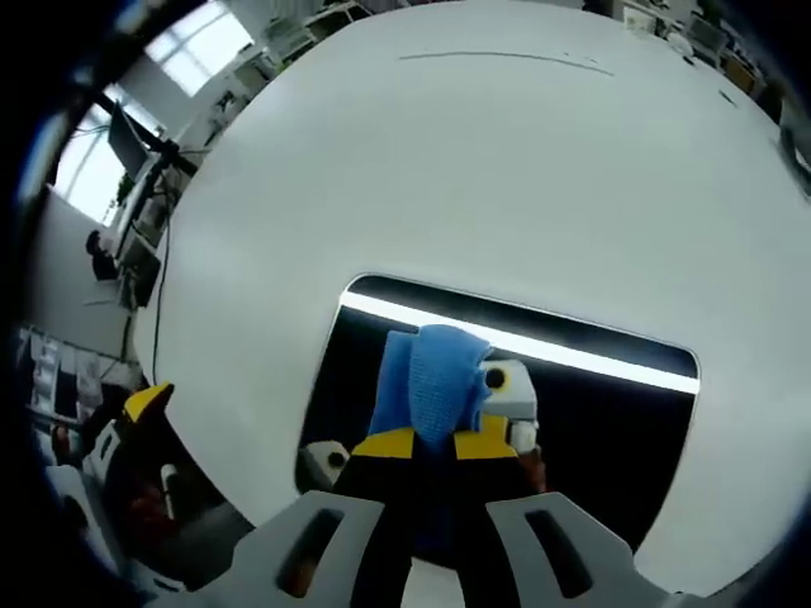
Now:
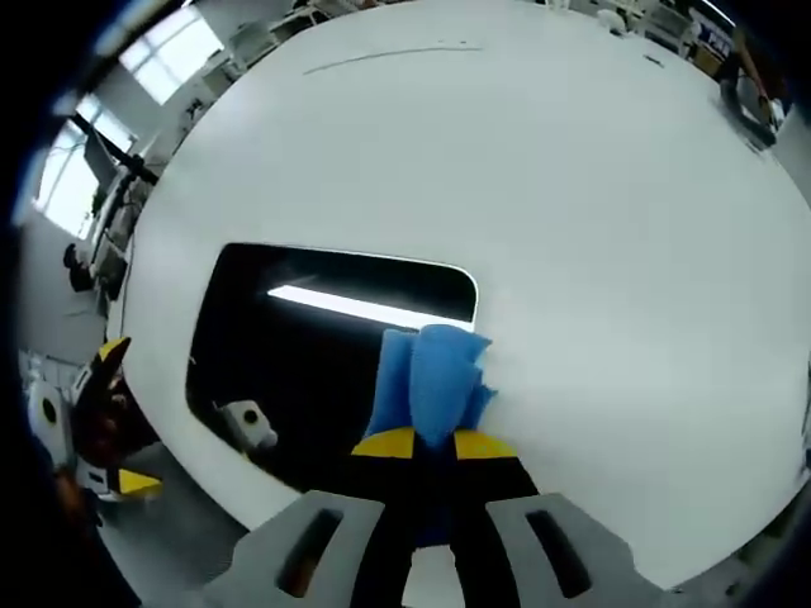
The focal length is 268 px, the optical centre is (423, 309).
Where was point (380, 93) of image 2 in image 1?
[539, 103]
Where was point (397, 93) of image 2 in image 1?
[560, 108]
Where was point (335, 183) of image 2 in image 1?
[542, 216]
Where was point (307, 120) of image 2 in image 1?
[446, 114]
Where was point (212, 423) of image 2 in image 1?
hidden
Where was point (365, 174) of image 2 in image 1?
[579, 214]
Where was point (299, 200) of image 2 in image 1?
[492, 229]
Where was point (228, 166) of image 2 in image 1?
[322, 155]
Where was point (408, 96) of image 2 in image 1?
[578, 118]
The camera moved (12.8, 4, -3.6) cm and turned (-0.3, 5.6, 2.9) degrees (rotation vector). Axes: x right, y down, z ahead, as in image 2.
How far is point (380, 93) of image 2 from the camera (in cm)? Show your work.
In image 1: (539, 103)
Lens distortion: too large to triangulate
Depth by eye ≈ 22.0 cm
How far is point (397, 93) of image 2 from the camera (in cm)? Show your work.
In image 1: (560, 108)
Lens distortion: too large to triangulate
Depth by eye ≈ 21.5 cm
